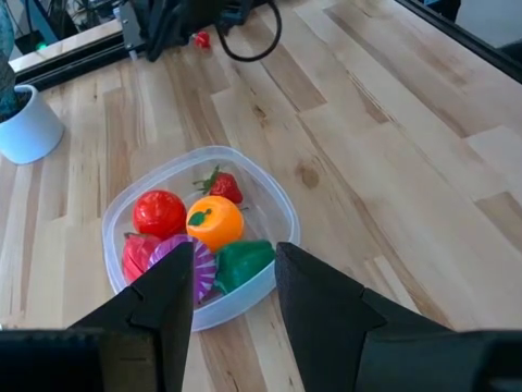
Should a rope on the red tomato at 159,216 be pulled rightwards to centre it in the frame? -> Yes
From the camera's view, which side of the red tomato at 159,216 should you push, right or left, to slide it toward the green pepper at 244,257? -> Left
